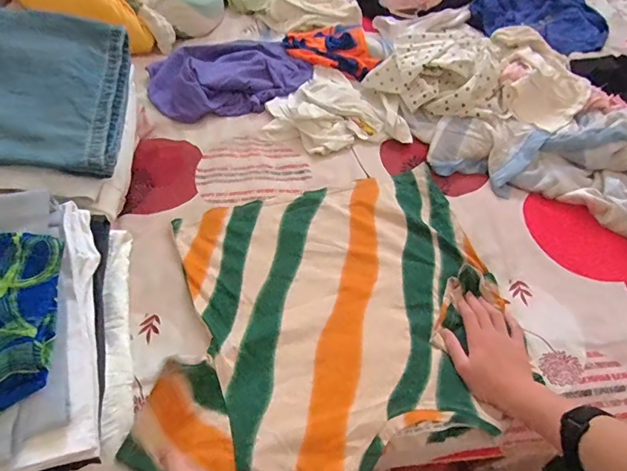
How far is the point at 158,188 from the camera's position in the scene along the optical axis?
804mm

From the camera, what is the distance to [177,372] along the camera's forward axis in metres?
0.522

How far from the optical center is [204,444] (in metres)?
0.504

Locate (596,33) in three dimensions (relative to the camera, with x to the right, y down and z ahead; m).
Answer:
(0.794, -0.568, 1.200)

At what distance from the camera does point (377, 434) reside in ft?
1.776

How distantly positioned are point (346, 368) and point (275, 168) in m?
0.435

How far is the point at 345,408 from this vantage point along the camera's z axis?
545mm

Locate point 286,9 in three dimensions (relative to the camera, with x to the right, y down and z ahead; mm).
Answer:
(-75, -623, 1176)

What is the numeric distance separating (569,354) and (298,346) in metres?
0.393

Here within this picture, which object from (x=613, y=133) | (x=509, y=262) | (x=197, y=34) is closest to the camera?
(x=509, y=262)

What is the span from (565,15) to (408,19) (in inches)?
18.19

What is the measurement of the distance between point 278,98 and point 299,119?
0.374ft

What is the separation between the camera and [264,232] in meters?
0.731

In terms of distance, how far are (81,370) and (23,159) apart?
32.4 centimetres

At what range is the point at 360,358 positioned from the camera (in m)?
0.591

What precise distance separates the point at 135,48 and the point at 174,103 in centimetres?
28.0

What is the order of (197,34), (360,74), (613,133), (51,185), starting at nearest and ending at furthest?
1. (51,185)
2. (613,133)
3. (360,74)
4. (197,34)

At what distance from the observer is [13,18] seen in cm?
68.9

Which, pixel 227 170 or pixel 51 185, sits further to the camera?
pixel 227 170

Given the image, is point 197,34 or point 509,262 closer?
point 509,262

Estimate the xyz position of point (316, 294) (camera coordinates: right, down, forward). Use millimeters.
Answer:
(5, 92, 663)

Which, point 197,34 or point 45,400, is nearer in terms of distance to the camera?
point 45,400

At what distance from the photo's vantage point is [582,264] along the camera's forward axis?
815 mm
